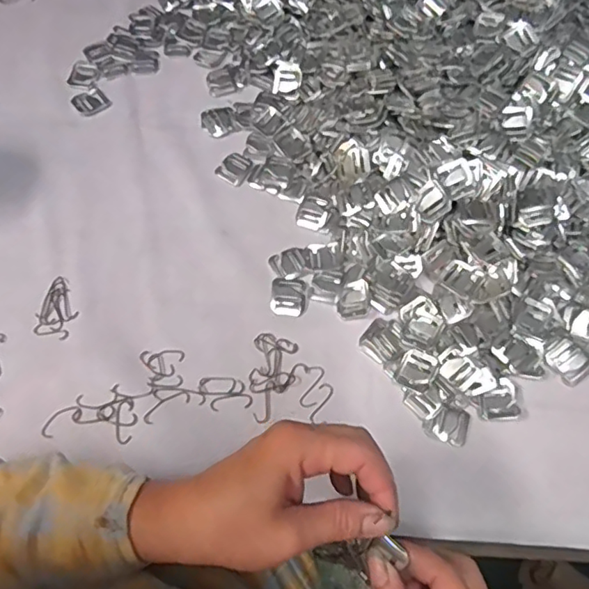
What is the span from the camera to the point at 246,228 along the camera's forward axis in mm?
528

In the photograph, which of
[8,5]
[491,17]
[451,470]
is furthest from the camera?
[8,5]

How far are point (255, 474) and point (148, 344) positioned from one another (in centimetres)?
22.7

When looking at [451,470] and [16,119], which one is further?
[16,119]

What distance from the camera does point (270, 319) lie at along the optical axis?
0.483m

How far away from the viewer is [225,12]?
2.111ft

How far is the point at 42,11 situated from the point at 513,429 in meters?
0.685

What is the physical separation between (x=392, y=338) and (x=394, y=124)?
0.678ft

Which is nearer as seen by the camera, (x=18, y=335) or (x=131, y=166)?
(x=18, y=335)

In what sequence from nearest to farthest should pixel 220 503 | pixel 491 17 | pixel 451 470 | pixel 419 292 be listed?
pixel 220 503
pixel 451 470
pixel 419 292
pixel 491 17

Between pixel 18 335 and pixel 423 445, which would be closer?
pixel 423 445

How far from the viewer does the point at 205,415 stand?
448 millimetres

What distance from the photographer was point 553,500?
414 mm

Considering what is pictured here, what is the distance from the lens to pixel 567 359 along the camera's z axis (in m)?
0.460

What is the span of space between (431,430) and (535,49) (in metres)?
0.383

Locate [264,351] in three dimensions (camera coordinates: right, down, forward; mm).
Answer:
(-25, 49, 469)

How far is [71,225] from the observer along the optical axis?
52.7cm

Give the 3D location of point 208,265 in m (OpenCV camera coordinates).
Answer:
(-0.081, -0.027, 0.511)

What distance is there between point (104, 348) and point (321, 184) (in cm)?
25.2

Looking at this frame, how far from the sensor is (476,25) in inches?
21.82

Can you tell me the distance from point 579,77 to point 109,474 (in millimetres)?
547

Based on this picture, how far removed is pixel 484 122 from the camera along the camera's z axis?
508 millimetres

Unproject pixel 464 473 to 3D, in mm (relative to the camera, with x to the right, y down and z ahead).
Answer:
(133, 140, 427)
